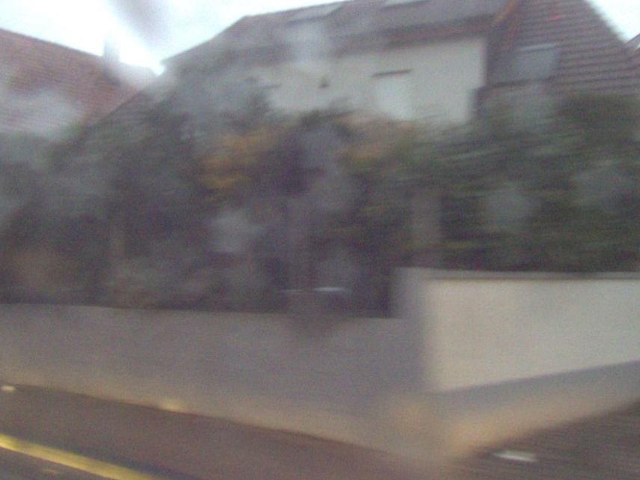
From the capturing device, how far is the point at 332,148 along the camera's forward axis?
654 centimetres

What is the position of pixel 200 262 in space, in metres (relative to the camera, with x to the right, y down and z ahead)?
(-1.17, 0.22, 7.26)

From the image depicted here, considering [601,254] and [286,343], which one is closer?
[286,343]

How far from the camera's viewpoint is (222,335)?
6752 millimetres

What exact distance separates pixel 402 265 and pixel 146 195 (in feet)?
12.3

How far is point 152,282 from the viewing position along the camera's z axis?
7492 millimetres

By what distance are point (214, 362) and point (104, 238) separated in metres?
2.29

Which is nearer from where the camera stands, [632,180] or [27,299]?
[632,180]

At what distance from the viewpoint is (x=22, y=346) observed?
8.87 meters

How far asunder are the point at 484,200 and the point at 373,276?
1085 millimetres

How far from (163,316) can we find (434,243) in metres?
3.08

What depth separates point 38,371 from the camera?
8.65 metres

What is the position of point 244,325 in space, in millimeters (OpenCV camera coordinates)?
(-668, 738, 6581)

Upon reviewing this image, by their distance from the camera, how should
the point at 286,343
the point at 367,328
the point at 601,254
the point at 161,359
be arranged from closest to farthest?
the point at 367,328 < the point at 286,343 < the point at 601,254 < the point at 161,359

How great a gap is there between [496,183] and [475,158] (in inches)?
10.0

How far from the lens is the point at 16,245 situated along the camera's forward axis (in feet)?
29.3

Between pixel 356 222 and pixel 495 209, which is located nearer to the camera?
pixel 495 209

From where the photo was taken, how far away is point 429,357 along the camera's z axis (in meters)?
5.37

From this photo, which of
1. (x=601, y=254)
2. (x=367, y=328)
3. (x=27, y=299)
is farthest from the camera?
(x=27, y=299)

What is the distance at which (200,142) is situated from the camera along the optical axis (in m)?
9.33

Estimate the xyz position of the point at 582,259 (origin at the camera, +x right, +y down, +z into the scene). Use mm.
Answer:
(2298, 162, 6658)

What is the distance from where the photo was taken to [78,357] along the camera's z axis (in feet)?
26.9

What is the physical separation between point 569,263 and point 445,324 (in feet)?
5.69
